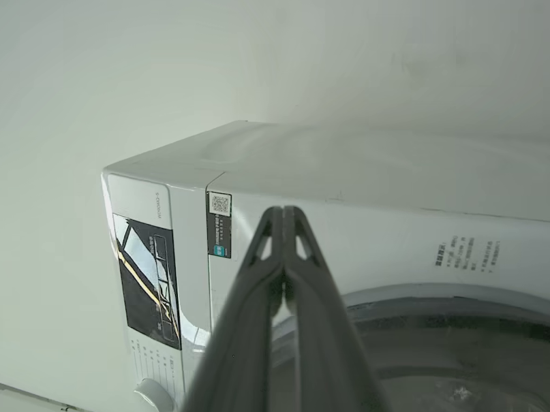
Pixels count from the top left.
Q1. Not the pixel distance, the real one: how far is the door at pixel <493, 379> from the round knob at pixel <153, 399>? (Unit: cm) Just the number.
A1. 38.0

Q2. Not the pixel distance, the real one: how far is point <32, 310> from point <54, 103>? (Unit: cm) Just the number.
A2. 89.7

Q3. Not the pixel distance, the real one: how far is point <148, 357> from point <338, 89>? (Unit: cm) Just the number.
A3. 69.8

